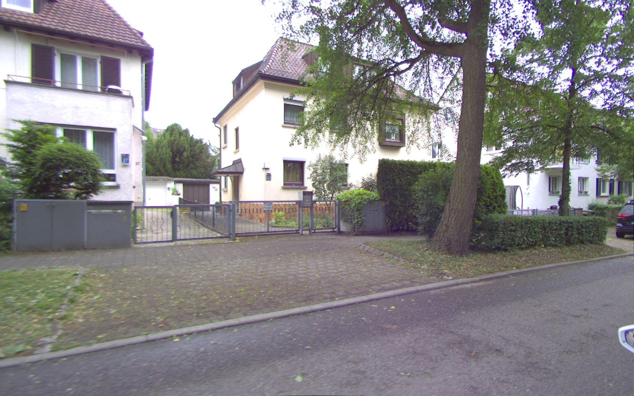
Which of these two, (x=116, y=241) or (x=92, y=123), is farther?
(x=92, y=123)

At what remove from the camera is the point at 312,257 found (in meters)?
7.39

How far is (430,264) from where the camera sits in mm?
6492

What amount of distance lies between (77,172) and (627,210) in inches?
801

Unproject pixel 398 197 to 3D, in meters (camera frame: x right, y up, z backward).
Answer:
(2.97, 0.09, -12.29)

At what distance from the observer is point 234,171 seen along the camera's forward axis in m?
18.0

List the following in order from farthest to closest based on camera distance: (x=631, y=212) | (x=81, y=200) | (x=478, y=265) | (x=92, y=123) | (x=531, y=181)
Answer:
1. (x=531, y=181)
2. (x=631, y=212)
3. (x=92, y=123)
4. (x=81, y=200)
5. (x=478, y=265)

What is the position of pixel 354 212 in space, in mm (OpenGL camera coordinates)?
(1261, -409, -11673)

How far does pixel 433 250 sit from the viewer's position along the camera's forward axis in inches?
280

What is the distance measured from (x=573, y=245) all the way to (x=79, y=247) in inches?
536

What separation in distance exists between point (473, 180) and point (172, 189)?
24191 millimetres

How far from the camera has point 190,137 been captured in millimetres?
37315

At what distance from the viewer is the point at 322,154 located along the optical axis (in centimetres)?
1627

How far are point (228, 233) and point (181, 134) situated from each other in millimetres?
30700

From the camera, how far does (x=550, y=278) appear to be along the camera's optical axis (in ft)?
21.1

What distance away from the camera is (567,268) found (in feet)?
24.1

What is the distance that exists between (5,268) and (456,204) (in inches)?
342

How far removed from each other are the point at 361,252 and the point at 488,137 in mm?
7377

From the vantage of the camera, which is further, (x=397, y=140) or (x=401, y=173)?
(x=397, y=140)

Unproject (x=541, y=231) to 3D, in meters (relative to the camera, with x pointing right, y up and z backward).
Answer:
(6.45, -0.88, -9.44)

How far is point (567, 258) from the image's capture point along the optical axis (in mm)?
8373

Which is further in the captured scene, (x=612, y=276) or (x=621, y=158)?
(x=621, y=158)

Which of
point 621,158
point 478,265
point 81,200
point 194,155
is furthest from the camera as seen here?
point 194,155
